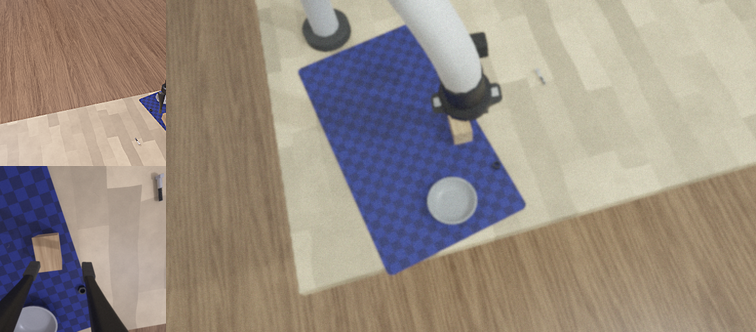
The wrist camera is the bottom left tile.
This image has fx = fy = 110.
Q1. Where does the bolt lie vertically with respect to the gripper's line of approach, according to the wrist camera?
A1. 0.072 m up

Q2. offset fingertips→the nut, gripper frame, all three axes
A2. 0.032 m right, then 0.088 m down, then 0.041 m forward

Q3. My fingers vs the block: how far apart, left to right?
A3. 0.018 m left

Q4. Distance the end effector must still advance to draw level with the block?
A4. 0.025 m

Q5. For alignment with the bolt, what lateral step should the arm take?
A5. 0.135 m right

